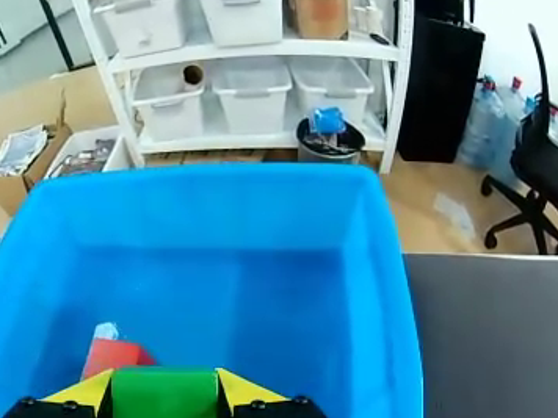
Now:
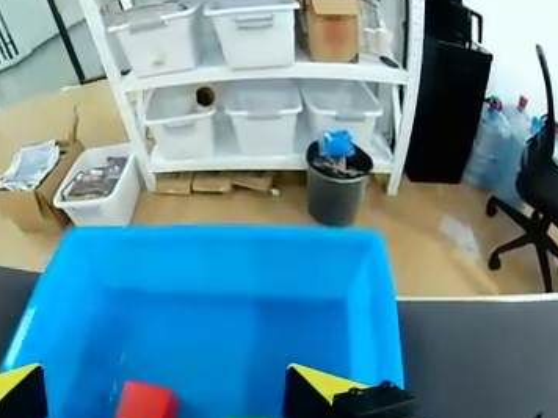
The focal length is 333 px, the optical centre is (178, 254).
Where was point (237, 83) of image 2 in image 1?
[225, 61]
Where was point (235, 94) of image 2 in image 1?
[223, 73]
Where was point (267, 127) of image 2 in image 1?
[256, 105]
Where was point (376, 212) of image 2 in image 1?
hidden
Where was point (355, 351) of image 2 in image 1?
[352, 302]
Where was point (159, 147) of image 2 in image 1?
[147, 129]
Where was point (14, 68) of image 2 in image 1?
[3, 57]
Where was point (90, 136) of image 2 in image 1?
[77, 121]
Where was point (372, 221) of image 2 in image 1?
hidden
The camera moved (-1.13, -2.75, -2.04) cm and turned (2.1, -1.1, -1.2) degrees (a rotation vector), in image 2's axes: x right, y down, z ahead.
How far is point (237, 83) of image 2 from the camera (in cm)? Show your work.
Match in image 1: (225, 61)
Lens distortion: too large to triangulate
Depth ≈ 118.5 cm
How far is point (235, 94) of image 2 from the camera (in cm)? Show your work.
Match in image 1: (223, 73)
Lens distortion: too large to triangulate
Depth ≈ 118.7 cm
